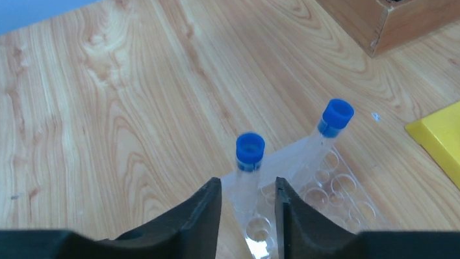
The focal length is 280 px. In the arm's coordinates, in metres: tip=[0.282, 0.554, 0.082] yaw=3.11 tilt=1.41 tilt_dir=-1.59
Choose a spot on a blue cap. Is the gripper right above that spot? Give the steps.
Blue cap: at (251, 144)
Spot straight below the gripper: (248, 185)
Gap right in the image ≈ 0.004 m
Gap up in the image ≈ 0.004 m
Image right, in the arm's axes = (cos(yaw), sin(yaw)) = (cos(3.11), sin(3.11)) = (-1.000, 0.032)
Image up, in the arm's axes = (-sin(yaw), cos(yaw)) = (-0.032, -1.000)
Move = gap right × image right + gap up × image up = 0.004 × (-1.000, 0.032) + 0.004 × (-0.032, -1.000) = (-0.004, -0.004) m
New position = tip + move = (0.282, 0.554) + (-0.004, -0.004) = (0.278, 0.550) m
Distance to move = √((-0.004)² + (-0.004)²) = 0.006 m
Lined up (within 0.02 m)? 0.006 < 0.02, so yes
